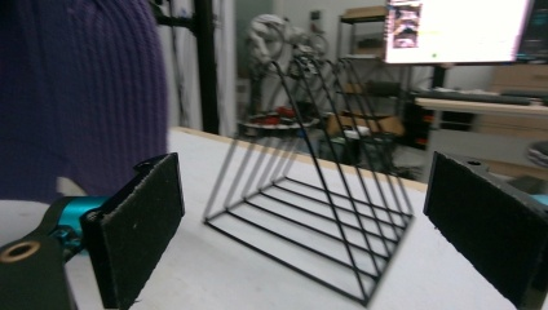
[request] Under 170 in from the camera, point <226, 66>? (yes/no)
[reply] yes
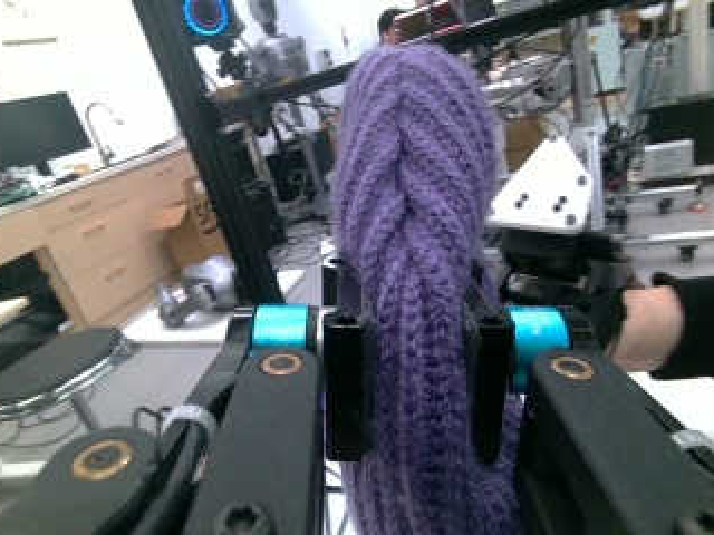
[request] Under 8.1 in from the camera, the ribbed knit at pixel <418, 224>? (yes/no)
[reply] yes
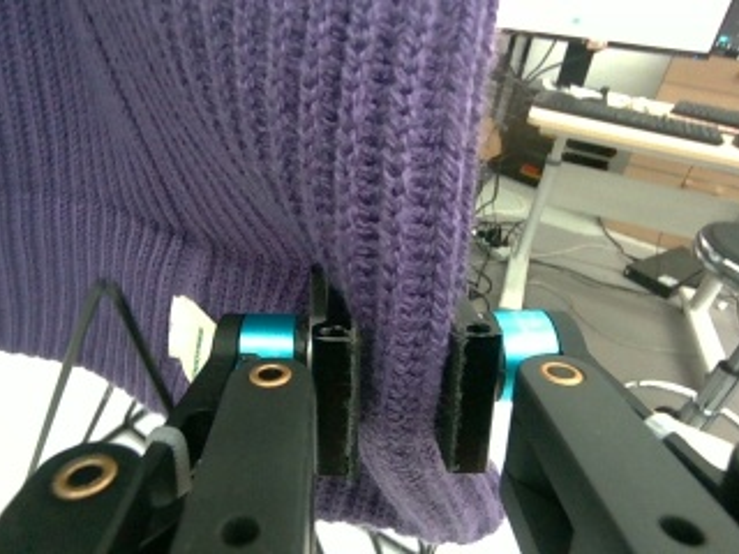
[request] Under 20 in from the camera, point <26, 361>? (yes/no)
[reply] yes
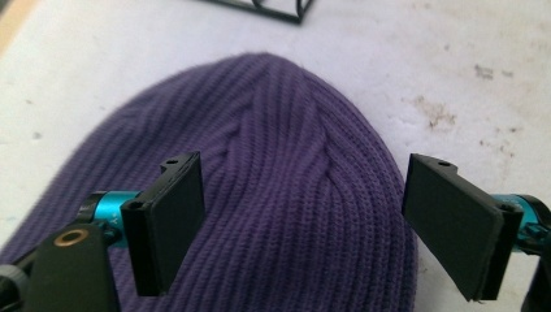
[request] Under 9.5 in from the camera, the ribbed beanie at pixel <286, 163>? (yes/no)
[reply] yes
